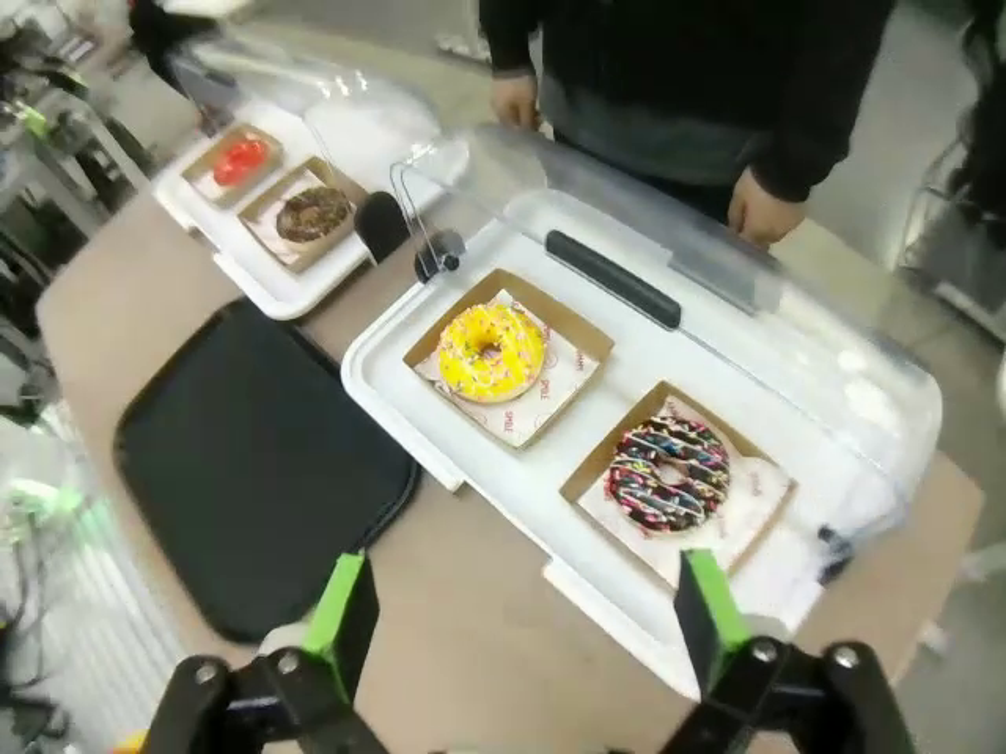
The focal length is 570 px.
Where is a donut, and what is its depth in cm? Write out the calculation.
Location: (491, 344)
Edges: (439, 353), (544, 353)
Size in pixels = 544 − 439 = 105 px
Actual size ≈ 9.1 cm
Depth = focal length × actual size ÷ size in pixels = 570 × 9.1 ÷ 105 = 49.4 cm
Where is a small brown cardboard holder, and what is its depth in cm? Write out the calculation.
Location: (557, 314)
Edges: (459, 408), (560, 303)
Size in pixels = √((560 − 459)² + (408 − 303)²) = 146 px
Actual size ≈ 12.9 cm
Depth = focal length × actual size ÷ size in pixels = 570 × 12.9 ÷ 146 = 50.4 cm
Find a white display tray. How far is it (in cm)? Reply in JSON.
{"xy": [368, 140], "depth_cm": 45.6}
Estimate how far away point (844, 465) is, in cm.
41.7
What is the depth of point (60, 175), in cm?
154.0
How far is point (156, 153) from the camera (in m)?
2.12
